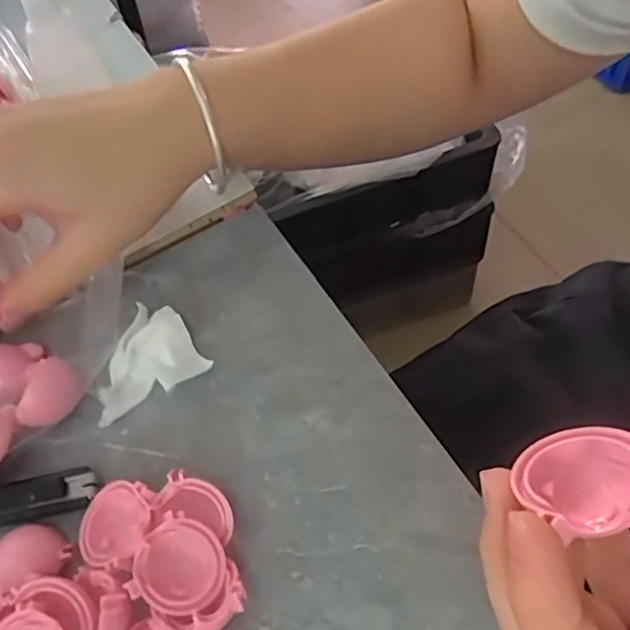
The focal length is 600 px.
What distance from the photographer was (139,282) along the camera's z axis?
277 mm

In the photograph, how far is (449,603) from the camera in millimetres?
189

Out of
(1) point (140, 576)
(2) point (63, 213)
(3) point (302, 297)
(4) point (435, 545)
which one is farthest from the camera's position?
(3) point (302, 297)

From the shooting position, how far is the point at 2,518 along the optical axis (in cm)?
20.9

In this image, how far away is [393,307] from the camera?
41.74 inches

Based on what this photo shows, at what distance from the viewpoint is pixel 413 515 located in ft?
0.679

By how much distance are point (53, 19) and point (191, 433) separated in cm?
22.9

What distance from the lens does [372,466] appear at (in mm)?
219

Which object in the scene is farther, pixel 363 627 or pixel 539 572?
pixel 363 627

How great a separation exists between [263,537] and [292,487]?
0.021m

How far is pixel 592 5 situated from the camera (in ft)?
0.964

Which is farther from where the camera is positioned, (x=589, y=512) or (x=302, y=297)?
(x=302, y=297)

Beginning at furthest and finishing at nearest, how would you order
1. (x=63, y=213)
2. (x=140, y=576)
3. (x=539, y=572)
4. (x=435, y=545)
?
(x=63, y=213) → (x=435, y=545) → (x=140, y=576) → (x=539, y=572)

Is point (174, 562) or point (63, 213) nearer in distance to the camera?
point (174, 562)

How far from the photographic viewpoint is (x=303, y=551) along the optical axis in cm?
20.2

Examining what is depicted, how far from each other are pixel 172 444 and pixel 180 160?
116mm

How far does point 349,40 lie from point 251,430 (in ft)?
0.675

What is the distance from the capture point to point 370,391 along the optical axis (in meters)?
0.237

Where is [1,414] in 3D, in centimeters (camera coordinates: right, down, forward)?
(-12.5, 4.0, 22.4)

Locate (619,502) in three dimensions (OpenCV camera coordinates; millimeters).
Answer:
(68, 43, 139)

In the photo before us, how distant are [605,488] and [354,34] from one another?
259 millimetres

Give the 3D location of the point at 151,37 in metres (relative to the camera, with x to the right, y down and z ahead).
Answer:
(-0.440, -0.723, 1.641)

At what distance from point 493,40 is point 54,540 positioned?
328mm
